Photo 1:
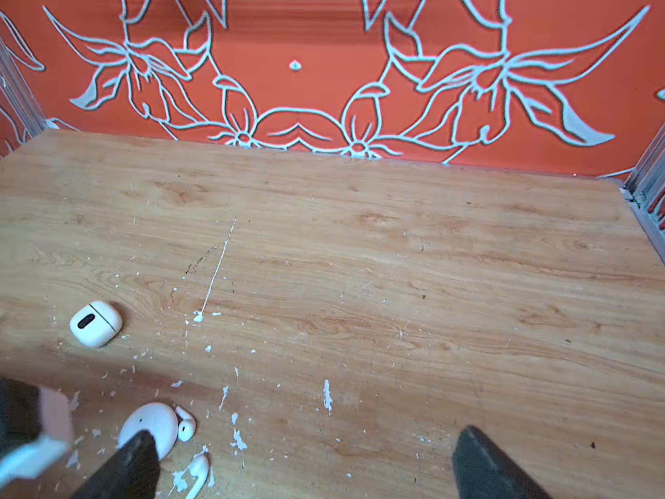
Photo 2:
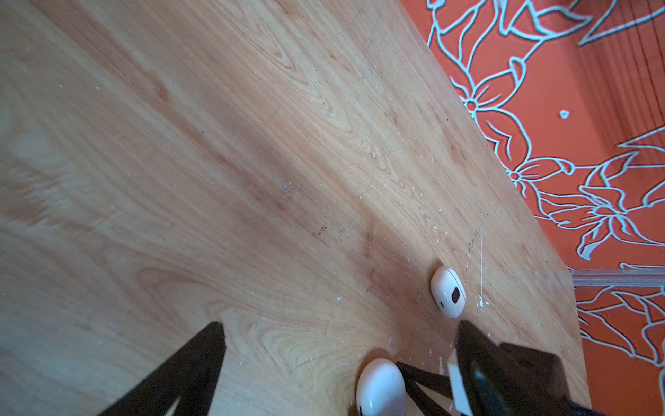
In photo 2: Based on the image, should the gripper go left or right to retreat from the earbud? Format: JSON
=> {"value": "left"}
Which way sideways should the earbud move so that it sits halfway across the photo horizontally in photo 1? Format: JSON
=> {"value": "right"}
